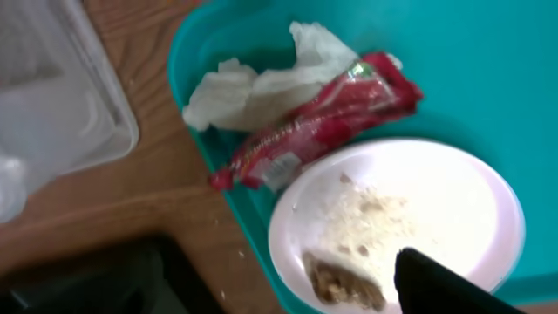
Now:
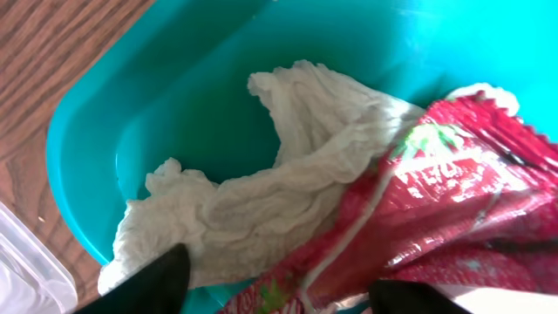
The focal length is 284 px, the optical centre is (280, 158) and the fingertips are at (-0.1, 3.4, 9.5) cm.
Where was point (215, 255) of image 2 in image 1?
[249, 112]
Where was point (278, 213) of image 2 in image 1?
[287, 93]
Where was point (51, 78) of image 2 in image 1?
out of view
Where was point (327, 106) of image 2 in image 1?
[323, 48]
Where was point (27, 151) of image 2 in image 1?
[142, 36]
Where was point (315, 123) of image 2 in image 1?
[316, 54]
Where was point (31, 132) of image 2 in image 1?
[150, 25]
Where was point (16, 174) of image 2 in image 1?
[128, 49]
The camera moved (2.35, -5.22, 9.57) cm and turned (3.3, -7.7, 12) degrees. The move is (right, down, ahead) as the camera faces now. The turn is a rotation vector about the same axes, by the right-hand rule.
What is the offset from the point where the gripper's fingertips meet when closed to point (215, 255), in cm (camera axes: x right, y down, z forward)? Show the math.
In image 1: (249, 112)
Lens distortion: small
With the camera's turn undone = (249, 112) rotated by (-3.3, 7.7, -12) degrees = (280, 132)
Disparity in y = 132 - 255 = -123 px
Pixels from centre = 132 - 158 = -26 px
Depth = (focal length * move down - pixels from centre * move ahead) / disparity = (284 * (-5.22) - (-26) * 9.57) / (-123) = (-1482.48 - (-248.82)) / (-123) = -1233.66 / (-123) = 10.0 cm
Right of the camera = (x - centre x) * depth / focal length = (215 - 280) * 10.0 / 284 = -2.3 cm
Down from the camera = (y - centre y) * depth / focal length = (255 - 158) * 10.0 / 284 = 3.4 cm
Offset = (right, down, depth) - fingertips = (-2.3, 3.4, 10.0) - (-0.1, 3.4, 9.5) = (-2.2, 0.0, 0.5) cm
Would closing now pinch that exact spot? maybe
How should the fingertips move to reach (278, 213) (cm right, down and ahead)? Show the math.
In image 1: (287, 93)
Lens distortion: small
With the camera's turn undone = (287, 93) rotated by (-3.3, 7.7, -12) degrees = (313, 105)
Disparity in y = 105 - 213 = -108 px
Pixels from centre = 105 - 158 = -53 px
Depth = (focal length * move down - pixels from centre * move ahead) / disparity = (284 * (-5.22) - (-53) * 9.57) / (-108) = (-1482.48 - (-507.21)) / (-108) = -975.27 / (-108) = 9.0 cm
Right of the camera = (x - centre x) * depth / focal length = (278 - 280) * 9.0 / 284 = -0.1 cm
Down from the camera = (y - centre y) * depth / focal length = (213 - 158) * 9.0 / 284 = 1.7 cm
Offset = (right, down, depth) - fingertips = (-0.1, 1.7, 9.0) - (-0.1, 3.4, 9.5) = (0.0, -1.7, -0.5) cm
Would closing now pinch that exact spot? maybe
